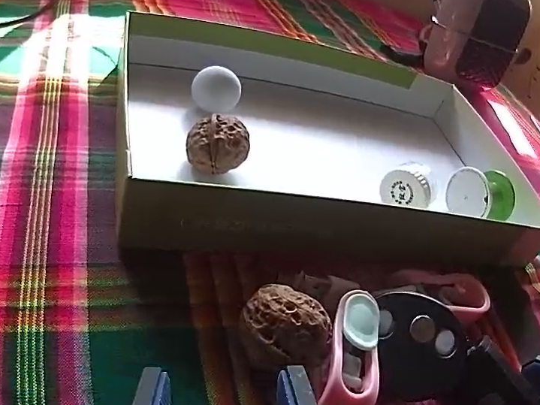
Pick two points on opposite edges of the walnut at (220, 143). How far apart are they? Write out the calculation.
Actual span ≈ 2.7 cm
Endpoints: (185, 143), (248, 143)
Span in the image = 248 - 185 = 63 px
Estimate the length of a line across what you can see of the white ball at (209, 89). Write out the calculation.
Actual span ≈ 2.6 cm
Endpoints: (191, 89), (240, 89)
Span in the image = 240 - 191 = 49 px
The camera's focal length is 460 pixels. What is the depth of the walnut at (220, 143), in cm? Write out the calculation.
Depth = focal length · actual span / span in the image = 460 · 2.7 / 63 = 19.7 cm
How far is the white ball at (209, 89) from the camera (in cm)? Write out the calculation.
Depth = focal length · actual span / span in the image = 460 · 2.6 / 49 = 24.4 cm
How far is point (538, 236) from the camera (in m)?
0.215
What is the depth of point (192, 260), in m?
0.179
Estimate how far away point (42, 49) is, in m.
0.250
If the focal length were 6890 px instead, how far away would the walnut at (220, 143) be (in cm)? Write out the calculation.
Depth = focal length · actual span / span in the image = 6890 · 2.7 / 63 = 295.3 cm
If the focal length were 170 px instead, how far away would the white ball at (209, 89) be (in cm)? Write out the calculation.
Depth = focal length · actual span / span in the image = 170 · 2.6 / 49 = 9.0 cm
